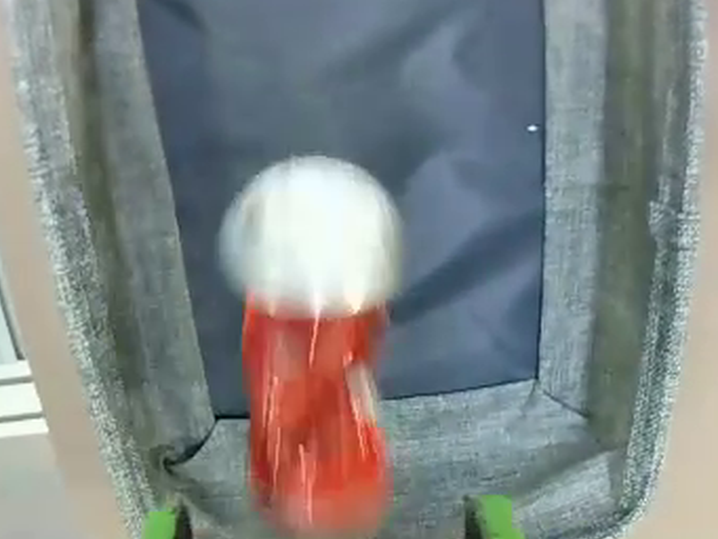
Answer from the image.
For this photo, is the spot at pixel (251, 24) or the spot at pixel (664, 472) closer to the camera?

The spot at pixel (251, 24) is closer.

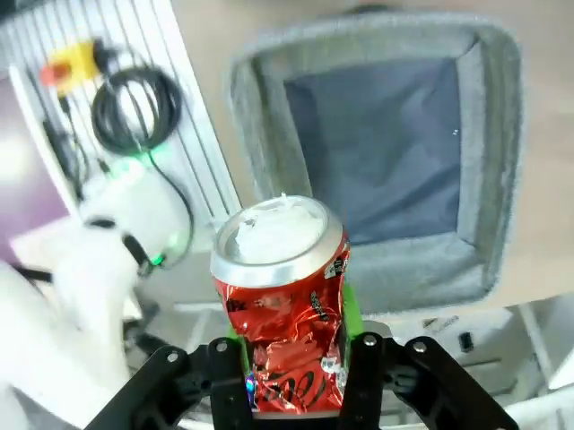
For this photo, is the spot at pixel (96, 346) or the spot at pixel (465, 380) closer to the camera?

The spot at pixel (465, 380) is closer.

